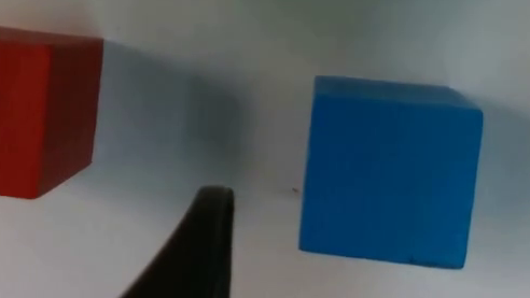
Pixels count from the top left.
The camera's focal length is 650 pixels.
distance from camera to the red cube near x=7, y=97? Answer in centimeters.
~20.4 cm

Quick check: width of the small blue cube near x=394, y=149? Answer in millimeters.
~49 mm

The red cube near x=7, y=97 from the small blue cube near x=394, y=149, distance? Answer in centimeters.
~11.9 cm

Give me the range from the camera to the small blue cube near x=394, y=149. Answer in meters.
~0.195 m

